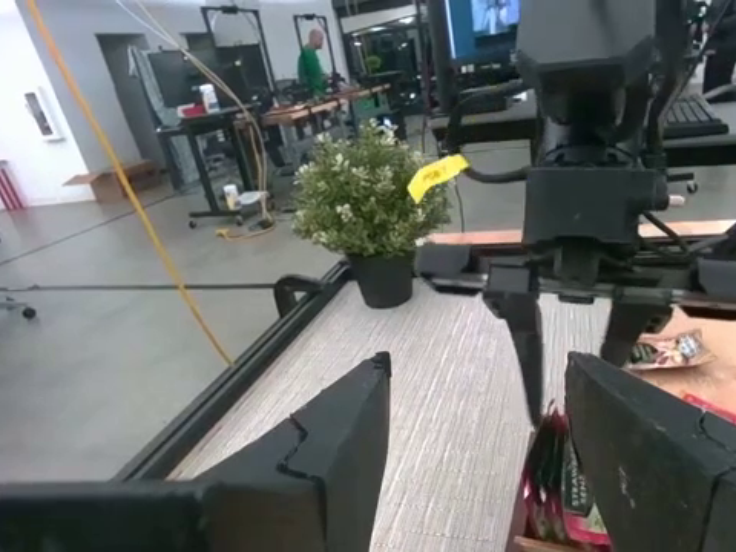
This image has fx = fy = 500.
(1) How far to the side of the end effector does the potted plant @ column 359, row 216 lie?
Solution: Estimate: 3.3 in left.
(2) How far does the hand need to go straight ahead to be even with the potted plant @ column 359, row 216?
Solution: 16.9 in along the approach axis.
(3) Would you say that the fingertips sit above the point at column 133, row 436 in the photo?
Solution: Yes.
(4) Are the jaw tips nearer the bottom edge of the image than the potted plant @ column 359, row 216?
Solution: Yes.
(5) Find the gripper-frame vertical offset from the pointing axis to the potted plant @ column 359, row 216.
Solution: It's 2.5 in down.
